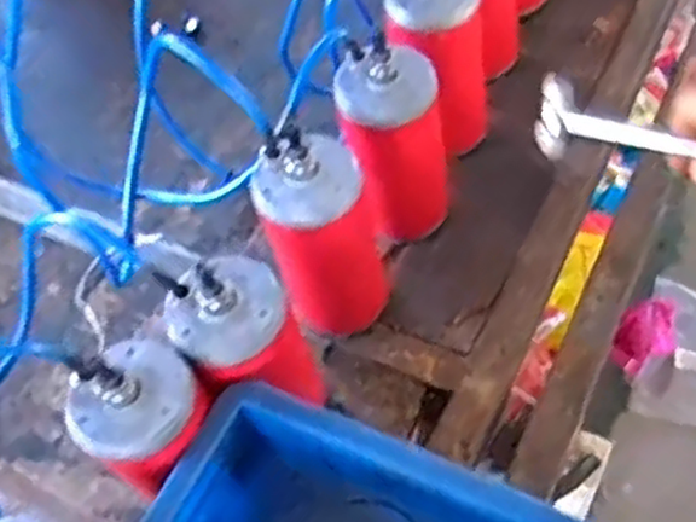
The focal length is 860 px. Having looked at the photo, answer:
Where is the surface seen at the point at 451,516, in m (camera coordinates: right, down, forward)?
(0.066, 0.163, 0.539)

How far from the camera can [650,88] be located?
1.51 m

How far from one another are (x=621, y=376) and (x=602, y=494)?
222mm

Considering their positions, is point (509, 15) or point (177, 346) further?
point (509, 15)

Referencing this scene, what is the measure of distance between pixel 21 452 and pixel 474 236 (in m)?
0.40

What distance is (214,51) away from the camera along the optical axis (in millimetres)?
946

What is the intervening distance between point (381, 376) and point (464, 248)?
13.8 cm

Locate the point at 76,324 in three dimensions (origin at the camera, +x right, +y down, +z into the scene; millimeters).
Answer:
(-223, 54, 754)

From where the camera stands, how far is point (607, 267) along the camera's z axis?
716 mm

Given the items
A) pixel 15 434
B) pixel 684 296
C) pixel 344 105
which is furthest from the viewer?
pixel 684 296

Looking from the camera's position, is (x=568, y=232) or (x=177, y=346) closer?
(x=177, y=346)

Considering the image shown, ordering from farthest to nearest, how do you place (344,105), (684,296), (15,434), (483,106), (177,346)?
(684,296) → (483,106) → (15,434) → (344,105) → (177,346)

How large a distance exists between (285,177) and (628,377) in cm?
100.3

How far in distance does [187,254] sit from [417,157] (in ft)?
0.76

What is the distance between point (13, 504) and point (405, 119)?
1.368 feet

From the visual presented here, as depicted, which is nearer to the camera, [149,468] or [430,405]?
[149,468]

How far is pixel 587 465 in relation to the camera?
2.373 ft

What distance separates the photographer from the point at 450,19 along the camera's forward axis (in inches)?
27.10

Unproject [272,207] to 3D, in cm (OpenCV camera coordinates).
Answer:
(-4.9, -3.6, 59.5)

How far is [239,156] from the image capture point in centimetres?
81.0

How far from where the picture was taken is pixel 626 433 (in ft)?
4.47

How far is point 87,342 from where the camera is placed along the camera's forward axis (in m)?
0.74

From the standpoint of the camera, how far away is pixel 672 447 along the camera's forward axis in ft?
4.50
